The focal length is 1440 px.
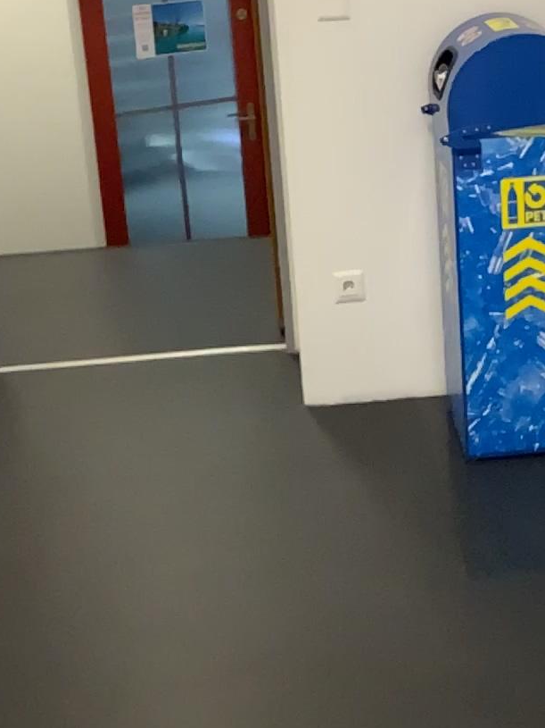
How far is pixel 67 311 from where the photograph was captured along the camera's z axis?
16.3ft

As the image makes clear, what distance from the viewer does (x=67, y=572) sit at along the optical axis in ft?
10.9

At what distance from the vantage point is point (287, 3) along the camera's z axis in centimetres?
367

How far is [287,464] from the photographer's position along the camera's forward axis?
3755 mm

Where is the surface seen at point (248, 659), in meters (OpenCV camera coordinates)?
(-0.04, 0.58, 2.94)

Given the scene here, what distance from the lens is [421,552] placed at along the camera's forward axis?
3278mm

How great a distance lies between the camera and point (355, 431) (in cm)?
391

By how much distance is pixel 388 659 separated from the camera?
9.50 feet

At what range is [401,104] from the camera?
149 inches

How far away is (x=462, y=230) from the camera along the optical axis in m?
3.47

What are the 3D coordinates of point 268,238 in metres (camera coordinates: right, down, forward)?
(-0.01, -0.35, 4.01)
